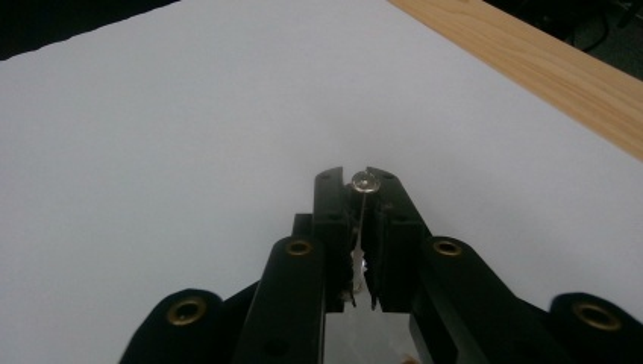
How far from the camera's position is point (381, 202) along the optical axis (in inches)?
3.32

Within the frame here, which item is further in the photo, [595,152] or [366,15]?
[366,15]

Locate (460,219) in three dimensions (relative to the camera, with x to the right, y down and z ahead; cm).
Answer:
(5.9, 1.6, 13.9)

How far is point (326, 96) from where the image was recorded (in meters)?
0.185

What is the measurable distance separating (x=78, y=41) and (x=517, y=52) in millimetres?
310

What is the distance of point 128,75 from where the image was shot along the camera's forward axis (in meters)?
0.207

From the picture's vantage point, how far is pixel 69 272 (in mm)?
135

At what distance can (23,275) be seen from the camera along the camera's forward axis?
5.33 inches

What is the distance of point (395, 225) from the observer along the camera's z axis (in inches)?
2.96

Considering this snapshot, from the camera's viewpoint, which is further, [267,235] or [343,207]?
[267,235]

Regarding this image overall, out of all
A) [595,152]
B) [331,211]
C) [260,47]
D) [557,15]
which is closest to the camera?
[331,211]

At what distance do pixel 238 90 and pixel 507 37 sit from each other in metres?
0.198

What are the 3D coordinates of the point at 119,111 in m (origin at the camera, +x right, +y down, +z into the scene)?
(-0.116, -0.040, 0.188)

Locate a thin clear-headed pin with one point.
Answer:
(364, 184)

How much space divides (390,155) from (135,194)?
0.123m

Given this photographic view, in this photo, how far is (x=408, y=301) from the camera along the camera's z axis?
80mm

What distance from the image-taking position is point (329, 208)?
0.084 meters

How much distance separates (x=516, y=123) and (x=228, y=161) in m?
0.147
